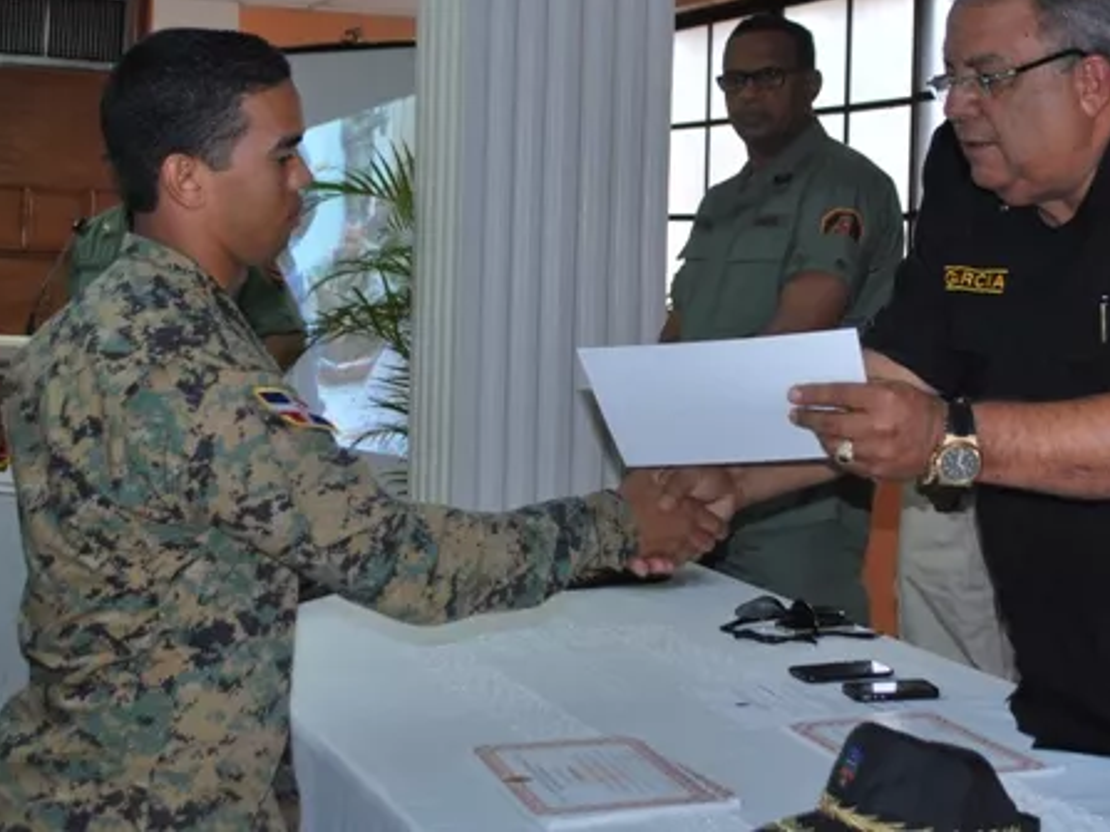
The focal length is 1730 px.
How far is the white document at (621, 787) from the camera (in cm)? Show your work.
Opposite edges: (474, 749), (736, 800)
Real span: about 25.8 cm
Span in the image = sqrt((736 - 474)^2 + (800 - 749)^2) = 267 px
Distance = focal length * real span / span in the image = 1730 * 25.8 / 267 = 167.2 cm
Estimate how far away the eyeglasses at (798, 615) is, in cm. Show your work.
Opposite edges: (734, 609), (875, 637)
Real span: about 20.0 cm
Span in the image = sqrt((875 - 734)^2 + (637 - 609)^2) = 144 px
Distance = focal length * real span / span in the image = 1730 * 20.0 / 144 = 240.3 cm
